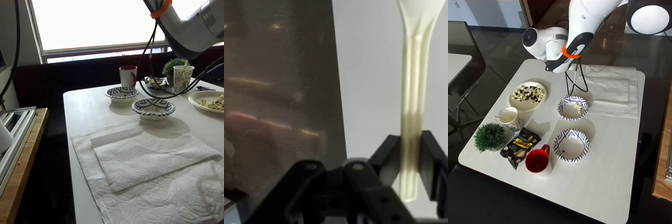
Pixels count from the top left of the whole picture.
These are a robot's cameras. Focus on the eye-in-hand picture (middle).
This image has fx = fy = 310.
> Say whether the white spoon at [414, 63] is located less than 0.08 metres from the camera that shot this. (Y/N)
N
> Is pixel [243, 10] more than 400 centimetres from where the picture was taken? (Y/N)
N
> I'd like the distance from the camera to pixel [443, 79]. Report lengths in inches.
Somewhere near 8.2 inches.
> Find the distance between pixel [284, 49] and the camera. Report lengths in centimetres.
142.1 centimetres from the camera.
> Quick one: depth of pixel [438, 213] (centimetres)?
Depth: 13.2 centimetres.
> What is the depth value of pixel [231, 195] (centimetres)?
I'd estimate 216.8 centimetres.
